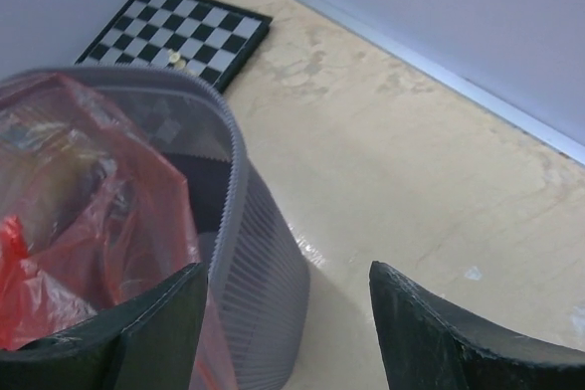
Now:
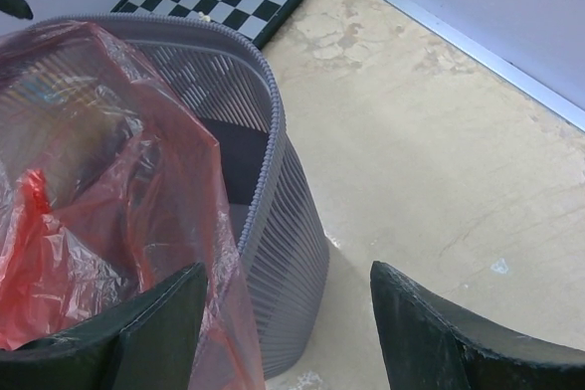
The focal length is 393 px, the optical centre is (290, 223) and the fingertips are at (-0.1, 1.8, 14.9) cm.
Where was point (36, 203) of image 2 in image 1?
[13, 249]
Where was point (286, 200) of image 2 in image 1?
[254, 226]
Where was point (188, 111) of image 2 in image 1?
[156, 151]
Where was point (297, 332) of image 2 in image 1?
[283, 354]
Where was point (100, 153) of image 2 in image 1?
[76, 195]
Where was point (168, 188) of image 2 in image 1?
[142, 225]
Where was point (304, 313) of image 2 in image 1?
[288, 335]
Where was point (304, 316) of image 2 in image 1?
[288, 338]
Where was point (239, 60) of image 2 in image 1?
[201, 101]
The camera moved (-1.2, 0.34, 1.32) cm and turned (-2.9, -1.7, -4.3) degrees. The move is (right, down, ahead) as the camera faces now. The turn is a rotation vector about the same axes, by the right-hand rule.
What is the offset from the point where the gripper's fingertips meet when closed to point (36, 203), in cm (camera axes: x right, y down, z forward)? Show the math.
Match in image 1: (13, 249)
Lens distortion: small
Without the rotation = (13, 249) rotated by (2.9, 1.7, 4.3) degrees = (30, 209)
Parallax in x = 30 − 36 = -6 px, too small to triangulate
Depth ≈ 23.7 cm
Right of the camera ≈ -15.5 cm
Down from the camera ≈ -1.3 cm
From the fingertips = (right, down, depth) − fingertips = (-15.5, -1.3, 23.7) − (-0.1, 1.8, 14.9) = (-15.4, -3.1, 8.8) cm
Would the fingertips close on that exact spot? no
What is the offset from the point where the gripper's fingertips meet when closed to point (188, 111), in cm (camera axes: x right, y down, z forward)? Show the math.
Match in image 1: (156, 151)
Lens distortion: small
Without the rotation = (156, 151) rotated by (2.9, 1.7, 4.3) degrees = (174, 122)
Parallax in x = 174 − 188 = -14 px
Pixels from centre = 174 − 290 = -116 px
Depth = (focal length × move right − pixels from centre × move ahead) / parallax = (393 × (-1.2) − (-116) × 1.32) / (-14) = (-471.6 − (-153.12)) / (-14) = -318.48 / (-14) = 22.7 cm
Right of the camera = (x − centre x) × depth / focal length = (188 − 290) × 22.7 / 393 = -5.9 cm
Down from the camera = (y − centre y) × depth / focal length = (111 − 223) × 22.7 / 393 = -6.5 cm
From the fingertips = (right, down, depth) − fingertips = (-5.9, -6.5, 22.7) − (-0.1, 1.8, 14.9) = (-5.8, -8.3, 7.8) cm
Would the fingertips close on that exact spot? no
